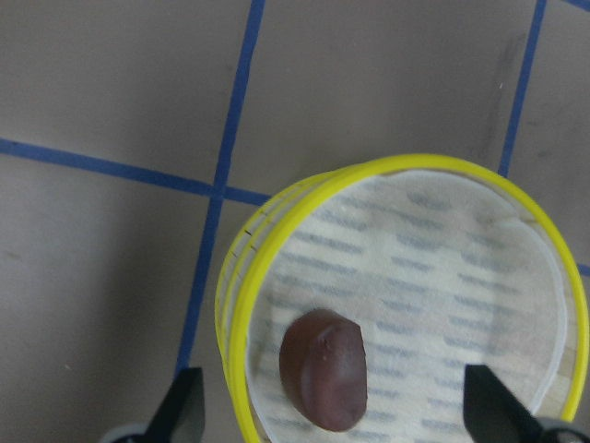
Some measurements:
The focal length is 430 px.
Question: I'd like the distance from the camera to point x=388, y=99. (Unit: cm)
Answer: The camera is 35.8cm from point x=388, y=99.

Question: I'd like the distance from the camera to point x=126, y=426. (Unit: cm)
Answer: The camera is 32.8cm from point x=126, y=426.

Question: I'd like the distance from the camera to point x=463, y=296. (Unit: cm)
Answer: The camera is 28.8cm from point x=463, y=296.

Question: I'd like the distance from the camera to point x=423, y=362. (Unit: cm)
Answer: The camera is 28.4cm from point x=423, y=362.

